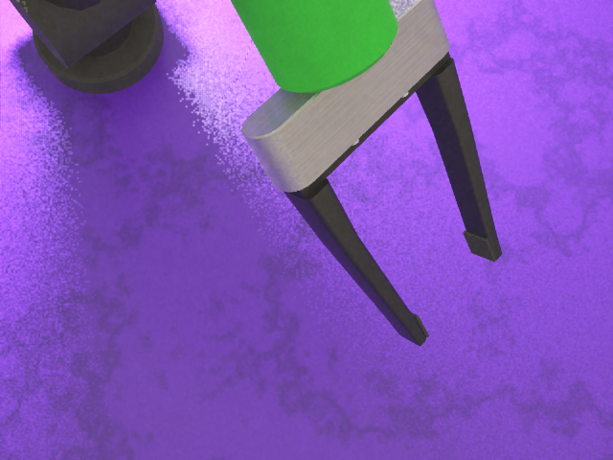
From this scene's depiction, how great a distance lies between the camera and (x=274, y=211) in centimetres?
79.3

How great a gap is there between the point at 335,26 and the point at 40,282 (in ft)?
1.917

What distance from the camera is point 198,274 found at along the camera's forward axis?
776 mm

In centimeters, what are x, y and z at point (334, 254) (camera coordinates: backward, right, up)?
(-35.9, 1.4, -1.2)

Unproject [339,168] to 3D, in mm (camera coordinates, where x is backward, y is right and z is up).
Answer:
(-806, 36, 67)

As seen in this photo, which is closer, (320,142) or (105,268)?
(320,142)

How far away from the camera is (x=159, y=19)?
0.819m

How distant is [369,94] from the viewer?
321 millimetres

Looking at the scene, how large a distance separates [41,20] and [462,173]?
480 millimetres

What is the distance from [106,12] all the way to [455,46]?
384mm

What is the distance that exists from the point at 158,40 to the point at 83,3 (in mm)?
127

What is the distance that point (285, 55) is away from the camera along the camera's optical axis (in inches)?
11.50

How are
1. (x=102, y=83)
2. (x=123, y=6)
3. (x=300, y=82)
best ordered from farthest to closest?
(x=102, y=83), (x=123, y=6), (x=300, y=82)

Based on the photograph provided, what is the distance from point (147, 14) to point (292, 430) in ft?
1.543

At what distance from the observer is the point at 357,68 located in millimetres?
294

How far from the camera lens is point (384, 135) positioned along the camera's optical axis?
2.677 feet

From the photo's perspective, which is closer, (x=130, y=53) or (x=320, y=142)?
(x=320, y=142)

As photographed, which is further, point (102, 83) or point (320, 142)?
point (102, 83)

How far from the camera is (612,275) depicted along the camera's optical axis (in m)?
0.777

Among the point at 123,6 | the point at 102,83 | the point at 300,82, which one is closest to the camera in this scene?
the point at 300,82

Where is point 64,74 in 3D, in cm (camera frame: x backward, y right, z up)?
(-79.6, -26.0, 16.7)

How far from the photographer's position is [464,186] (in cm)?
39.3

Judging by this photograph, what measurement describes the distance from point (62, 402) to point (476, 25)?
1.999ft
